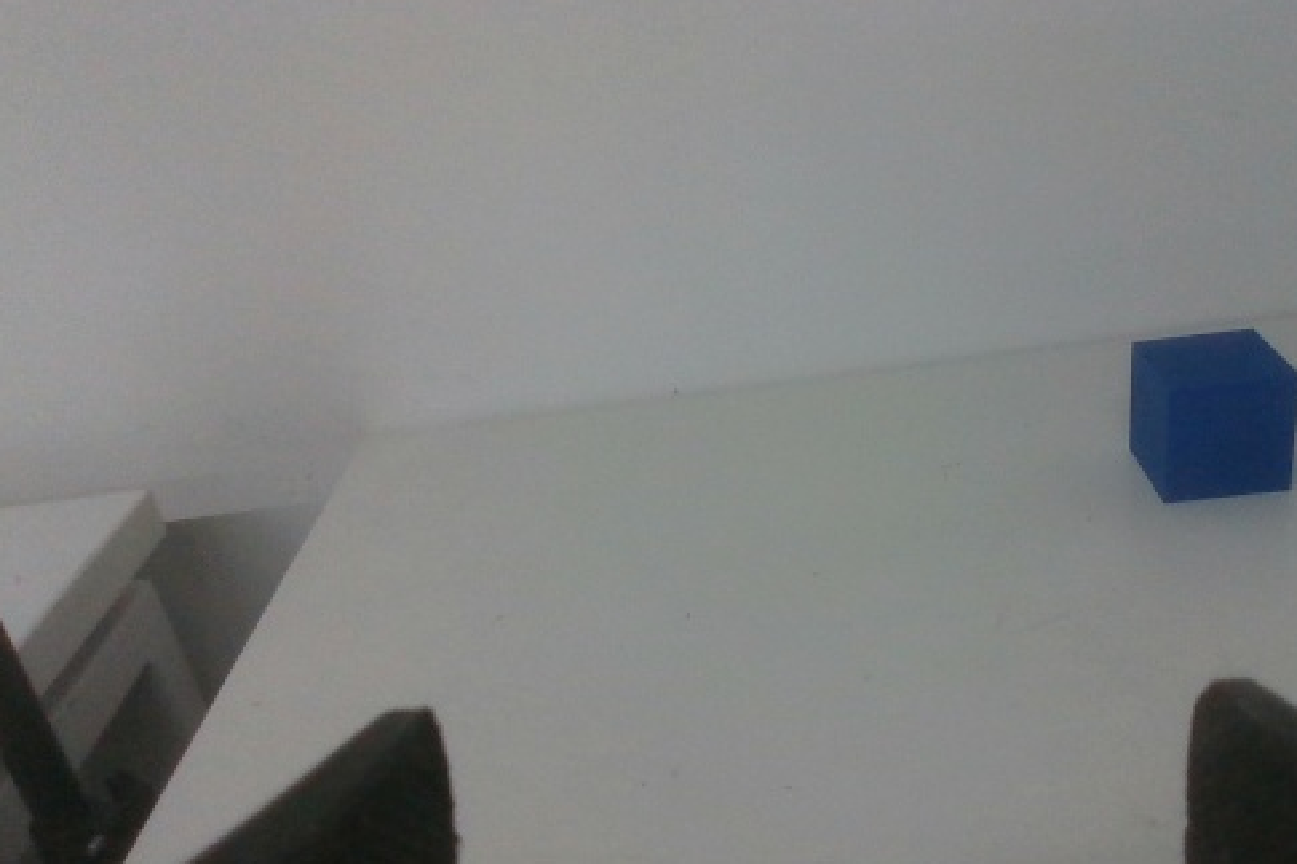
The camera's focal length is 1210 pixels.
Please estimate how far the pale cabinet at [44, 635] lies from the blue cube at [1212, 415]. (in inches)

19.8 inches

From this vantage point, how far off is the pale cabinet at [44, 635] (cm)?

52.8 centimetres

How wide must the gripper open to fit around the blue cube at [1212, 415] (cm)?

6.6 centimetres

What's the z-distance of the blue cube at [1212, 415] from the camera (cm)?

47.6 centimetres

